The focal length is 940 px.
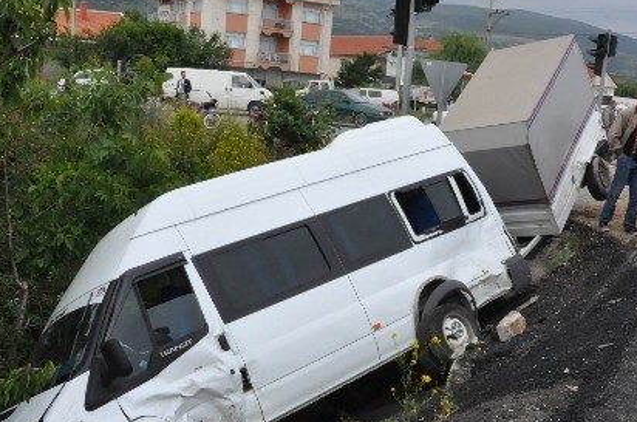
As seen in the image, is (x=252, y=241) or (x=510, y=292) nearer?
(x=252, y=241)

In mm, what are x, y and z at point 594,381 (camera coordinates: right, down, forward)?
(1989, 1229, 6830)

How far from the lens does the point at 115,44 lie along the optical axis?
5880cm

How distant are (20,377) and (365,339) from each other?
320 centimetres

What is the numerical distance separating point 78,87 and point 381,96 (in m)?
41.4

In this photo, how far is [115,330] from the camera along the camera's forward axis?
7.00m

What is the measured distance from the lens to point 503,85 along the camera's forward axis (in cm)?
1281

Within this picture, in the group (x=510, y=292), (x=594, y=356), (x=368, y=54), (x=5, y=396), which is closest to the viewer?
(x=5, y=396)

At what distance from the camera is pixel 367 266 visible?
8.50 meters

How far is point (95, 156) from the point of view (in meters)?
10.1

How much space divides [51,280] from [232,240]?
3890 millimetres

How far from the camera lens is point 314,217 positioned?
8.36m

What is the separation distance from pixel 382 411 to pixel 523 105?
4.69 meters

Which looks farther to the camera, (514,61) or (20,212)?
(514,61)

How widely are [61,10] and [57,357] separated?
115 inches

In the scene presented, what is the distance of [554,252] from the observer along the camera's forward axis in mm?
12538

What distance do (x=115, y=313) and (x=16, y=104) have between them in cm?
187

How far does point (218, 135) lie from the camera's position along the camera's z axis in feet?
47.0

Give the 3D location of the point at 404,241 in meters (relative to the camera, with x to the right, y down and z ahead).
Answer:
(0.81, 0.29, 8.91)

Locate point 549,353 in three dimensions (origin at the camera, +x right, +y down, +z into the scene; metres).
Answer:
(2.06, 1.27, 8.44)

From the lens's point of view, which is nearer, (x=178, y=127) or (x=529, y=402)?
(x=529, y=402)

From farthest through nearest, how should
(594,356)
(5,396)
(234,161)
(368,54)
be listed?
(368,54) → (234,161) → (594,356) → (5,396)

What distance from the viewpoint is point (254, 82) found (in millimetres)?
40152
